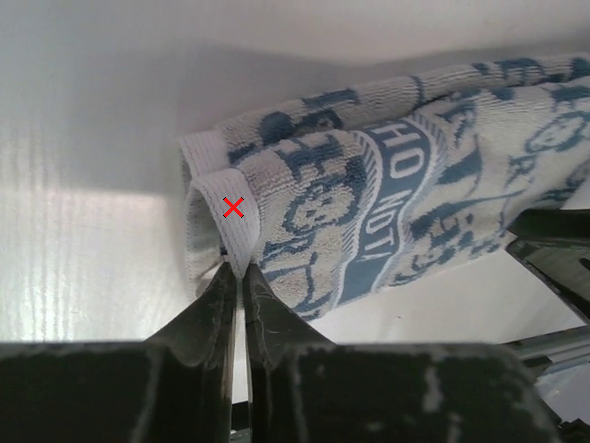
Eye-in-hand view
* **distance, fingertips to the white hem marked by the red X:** 29 mm
